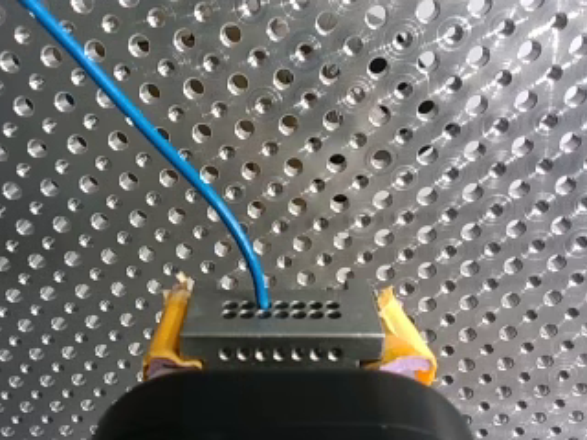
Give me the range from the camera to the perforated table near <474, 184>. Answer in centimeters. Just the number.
25.7
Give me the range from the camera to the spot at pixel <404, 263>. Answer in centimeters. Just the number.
27.5
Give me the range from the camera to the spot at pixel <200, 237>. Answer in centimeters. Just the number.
27.6
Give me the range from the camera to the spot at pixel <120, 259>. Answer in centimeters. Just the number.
28.3
